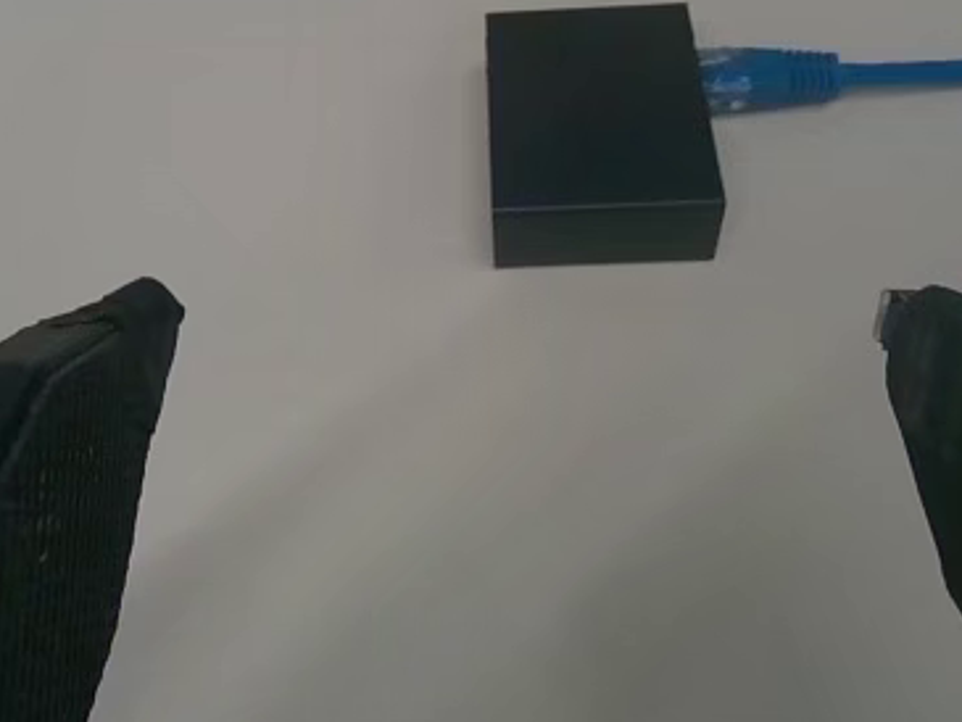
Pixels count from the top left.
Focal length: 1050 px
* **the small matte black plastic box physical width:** 4.1 centimeters
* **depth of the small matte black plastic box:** 19.4 centimeters
